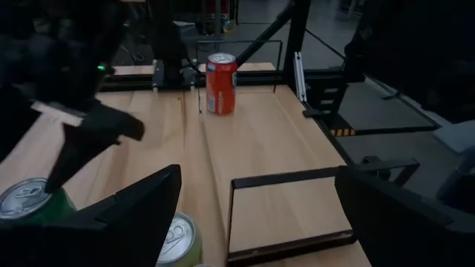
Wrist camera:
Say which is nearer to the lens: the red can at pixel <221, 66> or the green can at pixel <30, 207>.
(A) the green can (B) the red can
A
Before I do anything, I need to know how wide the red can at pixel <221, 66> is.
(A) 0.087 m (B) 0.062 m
B
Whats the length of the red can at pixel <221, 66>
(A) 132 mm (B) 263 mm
A
